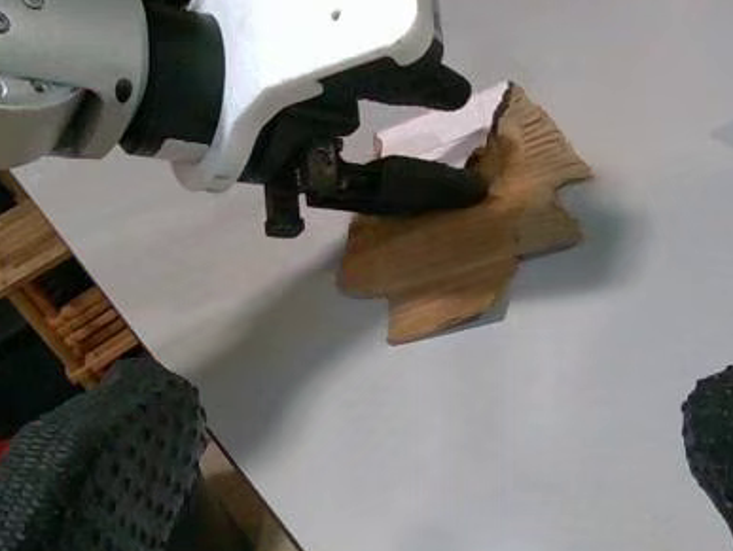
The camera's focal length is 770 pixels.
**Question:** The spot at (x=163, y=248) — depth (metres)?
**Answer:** 0.374 m

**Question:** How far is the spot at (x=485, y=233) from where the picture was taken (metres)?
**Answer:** 0.279 m

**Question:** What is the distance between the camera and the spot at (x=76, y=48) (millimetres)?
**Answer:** 210 mm

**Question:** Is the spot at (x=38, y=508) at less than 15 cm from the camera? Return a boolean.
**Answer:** true

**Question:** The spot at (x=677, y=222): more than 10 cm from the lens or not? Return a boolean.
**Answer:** true

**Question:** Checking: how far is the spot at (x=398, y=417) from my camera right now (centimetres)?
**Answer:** 22.9 cm

